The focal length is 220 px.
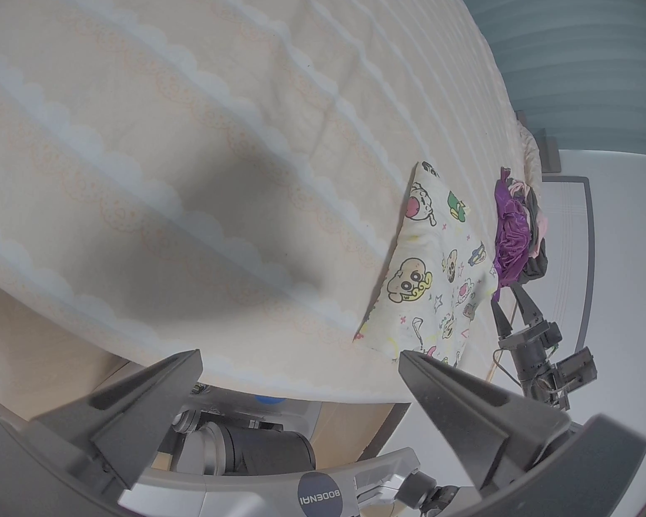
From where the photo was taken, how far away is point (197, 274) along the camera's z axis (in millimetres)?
113

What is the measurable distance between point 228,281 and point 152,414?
3.36 inches

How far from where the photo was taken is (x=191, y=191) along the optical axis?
0.104 m

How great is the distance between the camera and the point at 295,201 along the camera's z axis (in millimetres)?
146

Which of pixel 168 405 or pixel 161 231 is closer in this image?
pixel 168 405

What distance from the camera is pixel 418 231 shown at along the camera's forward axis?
0.199m

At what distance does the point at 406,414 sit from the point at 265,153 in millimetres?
1511

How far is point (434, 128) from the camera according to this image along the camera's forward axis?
25.6 cm

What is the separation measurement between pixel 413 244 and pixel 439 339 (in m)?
0.151

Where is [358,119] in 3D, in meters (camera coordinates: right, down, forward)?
(0.034, -0.124, 0.173)

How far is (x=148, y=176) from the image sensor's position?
0.291 ft

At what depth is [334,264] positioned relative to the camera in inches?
6.89

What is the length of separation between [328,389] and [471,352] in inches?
21.94

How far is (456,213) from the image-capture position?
0.774 feet

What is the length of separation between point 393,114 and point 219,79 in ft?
0.588

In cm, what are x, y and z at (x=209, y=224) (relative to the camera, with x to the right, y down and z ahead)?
(-6.5, -2.0, 11.3)

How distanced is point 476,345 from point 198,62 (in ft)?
2.646

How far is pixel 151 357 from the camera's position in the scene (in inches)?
4.07

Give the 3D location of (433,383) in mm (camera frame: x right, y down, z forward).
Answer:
(42, 46, 70)

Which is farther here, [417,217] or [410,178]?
[410,178]

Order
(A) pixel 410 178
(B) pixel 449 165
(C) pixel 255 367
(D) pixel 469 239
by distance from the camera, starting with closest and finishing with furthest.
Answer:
1. (C) pixel 255 367
2. (A) pixel 410 178
3. (D) pixel 469 239
4. (B) pixel 449 165

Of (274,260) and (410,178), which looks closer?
(274,260)

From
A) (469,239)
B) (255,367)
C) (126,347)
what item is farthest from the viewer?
(469,239)
